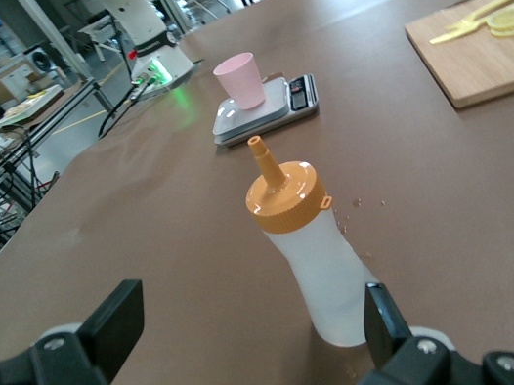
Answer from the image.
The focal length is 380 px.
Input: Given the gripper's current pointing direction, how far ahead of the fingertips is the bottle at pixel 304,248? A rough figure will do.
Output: 4 in
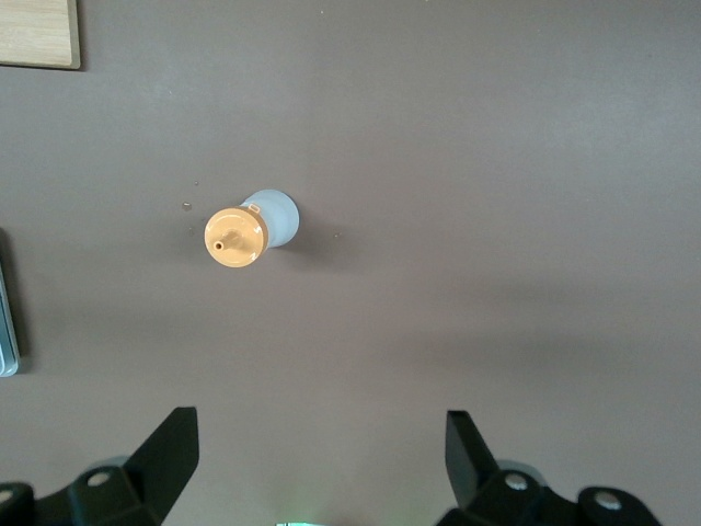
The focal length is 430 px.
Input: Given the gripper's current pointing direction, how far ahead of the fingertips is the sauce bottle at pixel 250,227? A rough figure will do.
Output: 8 in
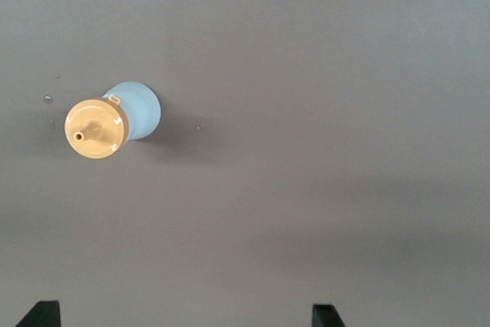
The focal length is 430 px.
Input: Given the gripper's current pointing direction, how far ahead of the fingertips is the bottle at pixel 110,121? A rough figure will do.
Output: 9 in
